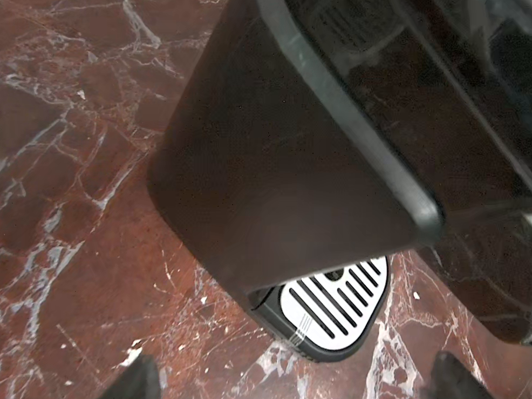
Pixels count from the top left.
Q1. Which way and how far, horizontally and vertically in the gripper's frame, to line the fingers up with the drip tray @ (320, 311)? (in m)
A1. Right by 0.02 meters, down by 0.12 meters.

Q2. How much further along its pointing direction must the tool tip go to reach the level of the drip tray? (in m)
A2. 0.13 meters.

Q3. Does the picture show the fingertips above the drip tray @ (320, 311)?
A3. No.

